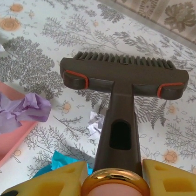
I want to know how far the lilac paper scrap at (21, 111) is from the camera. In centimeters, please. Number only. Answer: 25.7
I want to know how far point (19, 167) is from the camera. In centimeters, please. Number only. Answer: 25.0
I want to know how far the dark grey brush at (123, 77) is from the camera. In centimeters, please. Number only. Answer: 18.7
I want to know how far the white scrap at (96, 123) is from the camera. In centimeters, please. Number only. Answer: 24.9
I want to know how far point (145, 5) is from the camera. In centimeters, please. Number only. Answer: 38.1
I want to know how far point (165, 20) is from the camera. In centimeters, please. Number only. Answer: 38.7
